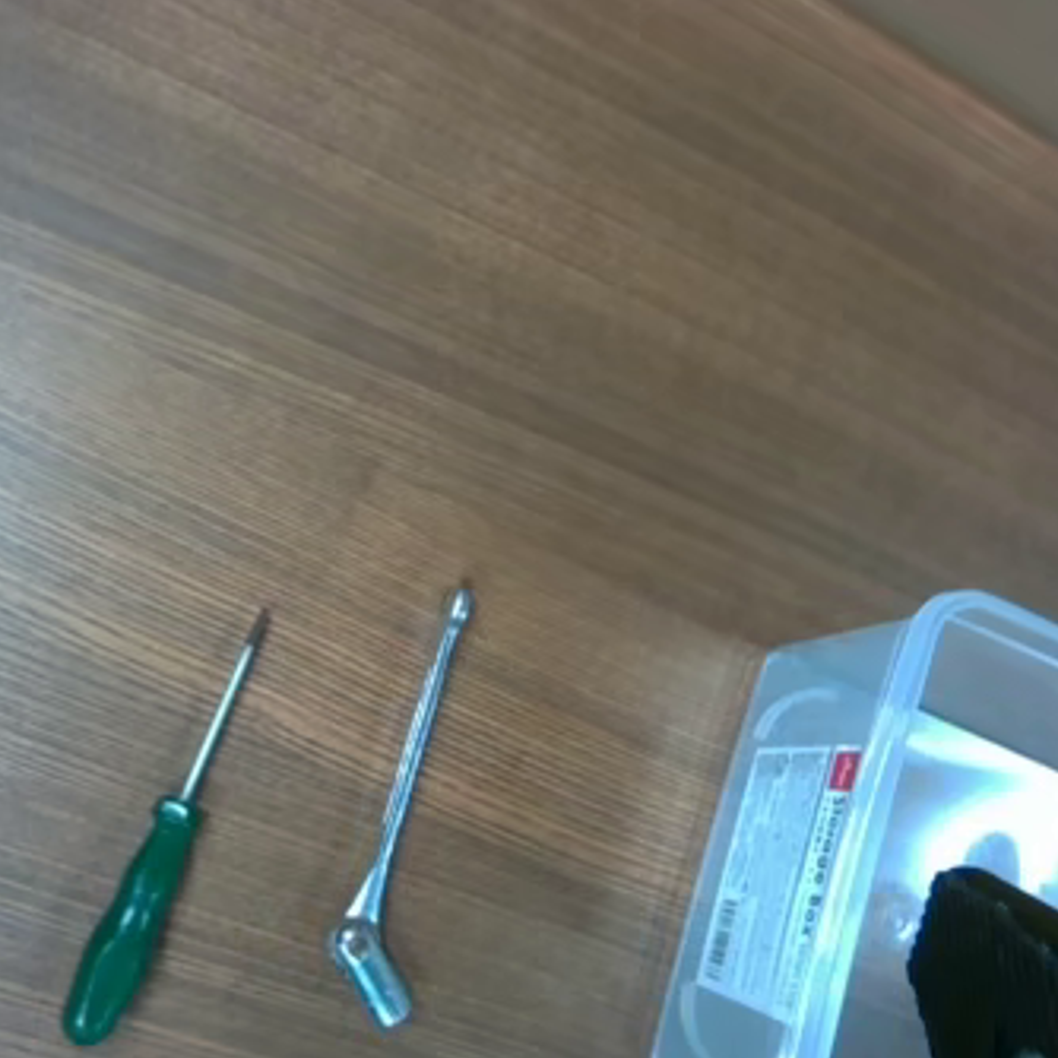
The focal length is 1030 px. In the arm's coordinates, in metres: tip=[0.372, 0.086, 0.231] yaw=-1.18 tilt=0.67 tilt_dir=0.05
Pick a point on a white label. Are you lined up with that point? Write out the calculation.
White label: pixel (787, 831)
Spot straight below the gripper: (237, 781)
Offset right in the image ≈ 0.164 m
Offset up in the image ≈ -0.014 m
Image right, in the arm's axes = (cos(yaw), sin(yaw)) = (cos(-1.18), sin(-1.18)) = (0.381, -0.925)
Image up, in the arm's axes = (-sin(yaw), cos(yaw)) = (0.925, 0.381)
Move = offset right · image right + offset up · image up = 0.164 · (0.381, -0.925) + (-0.014) · (0.925, 0.381) = (0.050, -0.157) m
New position = tip + move = (0.372, 0.086) + (0.050, -0.157) = (0.422, -0.071) m
Length of the move = √(0.050² + (-0.157)²) = 0.165 m
Lined up (within 0.02 m)? 0.165 ≥ 0.02, so no
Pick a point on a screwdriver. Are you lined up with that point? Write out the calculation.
Screwdriver: pixel (115, 958)
Spot straight below the gripper: (237, 781)
Offset right in the image ≈ -0.034 m
Offset up in the image ≈ -0.052 m
Image right, in the arm's axes = (cos(yaw), sin(yaw)) = (cos(-1.18), sin(-1.18)) = (0.381, -0.925)
Image up, in the arm's axes = (-sin(yaw), cos(yaw)) = (0.925, 0.381)
Move = offset right · image right + offset up · image up = -0.034 · (0.381, -0.925) + (-0.052) · (0.925, 0.381) = (-0.061, 0.012) m
New position = tip + move = (0.372, 0.086) + (-0.061, 0.012) = (0.311, 0.098) m
Length of the move = √((-0.061)² + 0.012²) = 0.062 m
Lined up (within 0.02 m)? 0.062 ≥ 0.02, so no
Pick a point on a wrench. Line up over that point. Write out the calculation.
Wrench: pixel (356, 948)
Spot straight below the gripper: (237, 781)
Offset right in the image ≈ 0.039 m
Offset up in the image ≈ -0.053 m
Image right, in the arm's axes = (cos(yaw), sin(yaw)) = (cos(-1.18), sin(-1.18)) = (0.381, -0.925)
Image up, in the arm's axes = (-sin(yaw), cos(yaw)) = (0.925, 0.381)
Move = offset right · image right + offset up · image up = 0.039 · (0.381, -0.925) + (-0.053) · (0.925, 0.381) = (-0.034, -0.056) m
New position = tip + move = (0.372, 0.086) + (-0.034, -0.056) = (0.338, 0.030) m
Length of the move = √((-0.034)² + (-0.056)²) = 0.066 m
Lined up before moving (within 0.02 m)? 0.066 ≥ 0.02, so no
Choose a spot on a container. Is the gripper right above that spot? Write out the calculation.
Container: pixel (961, 739)
Spot straight below the gripper: (237, 781)
Offset right in the image ≈ 0.280 m
Offset up in the image ≈ 0.015 m
Image right, in the arm's axes = (cos(yaw), sin(yaw)) = (cos(-1.18), sin(-1.18)) = (0.381, -0.925)
Image up, in the arm's axes = (-sin(yaw), cos(yaw)) = (0.925, 0.381)
Move = offset right · image right + offset up · image up = 0.280 · (0.381, -0.925) + 0.015 · (0.925, 0.381) = (0.121, -0.253) m
New position = tip + move = (0.372, 0.086) + (0.121, -0.253) = (0.493, -0.167) m
Length of the move = √(0.121² + (-0.253)²) = 0.280 m
Lined up (within 0.02 m)? 0.280 ≥ 0.02, so no
